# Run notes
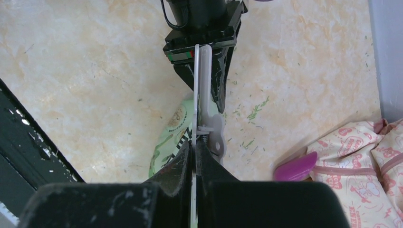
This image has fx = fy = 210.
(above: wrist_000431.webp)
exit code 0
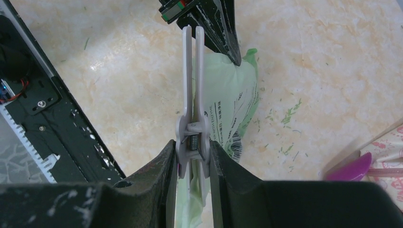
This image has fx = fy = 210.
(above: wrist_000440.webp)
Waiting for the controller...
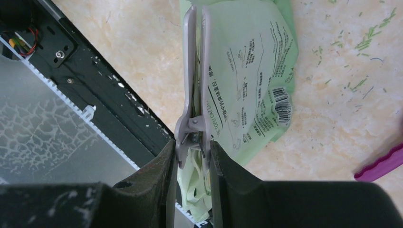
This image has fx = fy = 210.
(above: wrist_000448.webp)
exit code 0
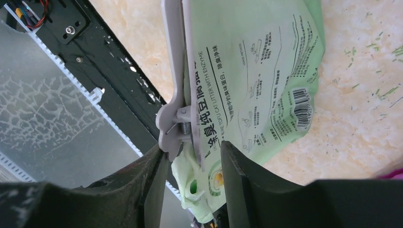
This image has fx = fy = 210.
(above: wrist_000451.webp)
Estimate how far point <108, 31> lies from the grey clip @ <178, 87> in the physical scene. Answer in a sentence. The real-world distance between the grey clip @ <178, 87> and point <108, 31> is approximately 287 millimetres.
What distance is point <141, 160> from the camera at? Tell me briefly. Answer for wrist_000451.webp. From the lens, point <141, 160> is about 103 millimetres away.
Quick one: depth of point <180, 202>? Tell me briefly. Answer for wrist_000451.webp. The z-distance from the camera to point <180, 202> is 514 millimetres.
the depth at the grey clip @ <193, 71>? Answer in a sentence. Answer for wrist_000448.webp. From the lens, the grey clip @ <193, 71> is about 137 millimetres away.
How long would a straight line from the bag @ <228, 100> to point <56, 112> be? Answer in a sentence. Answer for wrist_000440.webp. Measured point to point, the bag @ <228, 100> and point <56, 112> are 383 millimetres apart.
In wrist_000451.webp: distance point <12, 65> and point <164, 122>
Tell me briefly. Between point <12, 65> and point <164, 122>, the distance is 454 millimetres.
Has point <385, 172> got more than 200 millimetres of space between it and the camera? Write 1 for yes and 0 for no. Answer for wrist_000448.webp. 1
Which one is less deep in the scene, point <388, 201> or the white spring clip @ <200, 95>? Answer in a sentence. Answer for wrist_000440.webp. Out of point <388, 201> and the white spring clip @ <200, 95>, closest to the camera is point <388, 201>.
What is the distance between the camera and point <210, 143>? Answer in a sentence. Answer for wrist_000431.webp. The distance between the camera and point <210, 143> comes out to 158 millimetres.
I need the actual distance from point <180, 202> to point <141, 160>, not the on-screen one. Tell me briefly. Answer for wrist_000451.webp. The straight-line distance between point <180, 202> and point <141, 160> is 456 millimetres.
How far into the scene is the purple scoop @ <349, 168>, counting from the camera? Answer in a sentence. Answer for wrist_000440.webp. The distance between the lens and the purple scoop @ <349, 168> is 415 millimetres.
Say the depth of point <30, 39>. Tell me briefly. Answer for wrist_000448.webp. The range from the camera to point <30, 39> is 361 millimetres.
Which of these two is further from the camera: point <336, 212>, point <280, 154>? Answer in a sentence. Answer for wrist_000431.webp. Of the two, point <336, 212> and point <280, 154>, the farther is point <280, 154>.
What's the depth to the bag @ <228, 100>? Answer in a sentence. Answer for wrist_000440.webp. The distance from the camera to the bag @ <228, 100> is 223 millimetres.
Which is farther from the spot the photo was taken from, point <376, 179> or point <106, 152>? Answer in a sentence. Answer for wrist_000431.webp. Of point <376, 179> and point <106, 152>, the more distant from the viewpoint is point <376, 179>.
